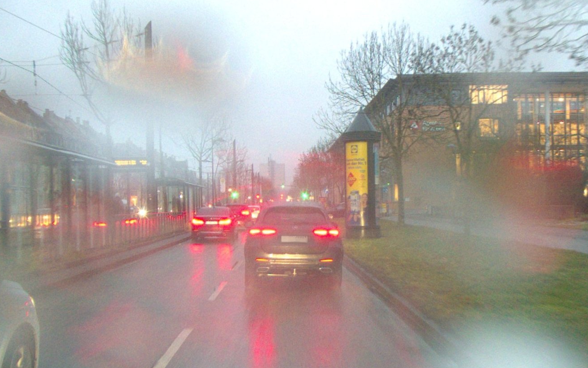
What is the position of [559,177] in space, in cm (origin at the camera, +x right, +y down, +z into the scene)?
(1857, -46, 4999)

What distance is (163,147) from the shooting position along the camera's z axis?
117ft

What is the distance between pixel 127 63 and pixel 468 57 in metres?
11.0

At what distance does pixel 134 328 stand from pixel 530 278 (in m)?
7.48

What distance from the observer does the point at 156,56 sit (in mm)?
24103

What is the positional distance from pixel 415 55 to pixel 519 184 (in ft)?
122

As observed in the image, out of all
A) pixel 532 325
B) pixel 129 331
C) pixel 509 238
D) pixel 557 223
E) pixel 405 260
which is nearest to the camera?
pixel 532 325

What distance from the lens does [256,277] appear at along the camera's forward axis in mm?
12792

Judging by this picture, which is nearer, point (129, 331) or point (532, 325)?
point (532, 325)

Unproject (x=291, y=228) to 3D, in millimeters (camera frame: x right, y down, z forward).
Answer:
(-36, 752, 12906)

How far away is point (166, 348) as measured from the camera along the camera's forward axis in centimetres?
780

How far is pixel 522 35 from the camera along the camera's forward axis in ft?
46.5

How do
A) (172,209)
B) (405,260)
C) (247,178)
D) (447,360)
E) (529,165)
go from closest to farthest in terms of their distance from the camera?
(447,360) → (247,178) → (405,260) → (172,209) → (529,165)

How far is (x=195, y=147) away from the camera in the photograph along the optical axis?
5088 centimetres

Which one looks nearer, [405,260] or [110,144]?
[405,260]

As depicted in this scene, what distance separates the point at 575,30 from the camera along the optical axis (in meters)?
13.9

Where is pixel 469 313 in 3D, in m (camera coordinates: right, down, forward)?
(2.21, 1.56, 9.03)

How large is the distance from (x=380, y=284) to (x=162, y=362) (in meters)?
6.48

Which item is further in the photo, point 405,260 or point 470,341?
point 405,260

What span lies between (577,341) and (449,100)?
1769cm

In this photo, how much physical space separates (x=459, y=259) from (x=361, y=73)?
19.8m

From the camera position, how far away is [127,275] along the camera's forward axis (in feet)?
54.4

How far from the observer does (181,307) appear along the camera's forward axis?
10964 mm
